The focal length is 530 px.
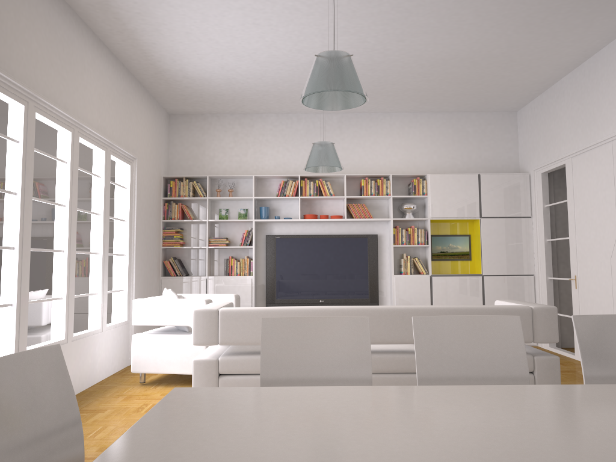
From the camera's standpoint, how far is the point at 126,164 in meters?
6.34

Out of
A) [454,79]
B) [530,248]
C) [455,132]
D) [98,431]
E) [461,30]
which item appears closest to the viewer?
[98,431]

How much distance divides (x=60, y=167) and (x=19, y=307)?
1.35m

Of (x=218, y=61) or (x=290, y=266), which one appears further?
(x=290, y=266)

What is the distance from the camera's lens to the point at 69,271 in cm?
476

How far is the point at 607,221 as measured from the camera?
5761 millimetres

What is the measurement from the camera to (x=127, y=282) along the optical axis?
6.30m

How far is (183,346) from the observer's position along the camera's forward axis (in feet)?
16.8

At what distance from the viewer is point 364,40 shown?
5582 millimetres

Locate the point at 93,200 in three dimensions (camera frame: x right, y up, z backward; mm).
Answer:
(-2177, 195, -5415)

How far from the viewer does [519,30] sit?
5381 mm

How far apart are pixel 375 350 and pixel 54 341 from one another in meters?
2.69

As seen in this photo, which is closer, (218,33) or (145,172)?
(218,33)

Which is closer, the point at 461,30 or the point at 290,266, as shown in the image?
the point at 461,30

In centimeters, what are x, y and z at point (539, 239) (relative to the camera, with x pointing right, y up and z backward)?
(323, -27, -743)

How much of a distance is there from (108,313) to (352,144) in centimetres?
432

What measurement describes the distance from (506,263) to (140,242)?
16.6ft

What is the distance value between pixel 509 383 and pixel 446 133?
253 inches

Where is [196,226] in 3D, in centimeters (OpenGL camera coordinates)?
(-167, -10, -800)

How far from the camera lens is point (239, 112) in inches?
321

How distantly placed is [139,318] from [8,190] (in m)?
1.87

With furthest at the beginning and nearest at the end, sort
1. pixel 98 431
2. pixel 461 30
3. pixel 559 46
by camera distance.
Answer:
pixel 559 46
pixel 461 30
pixel 98 431

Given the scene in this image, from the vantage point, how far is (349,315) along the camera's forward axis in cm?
381
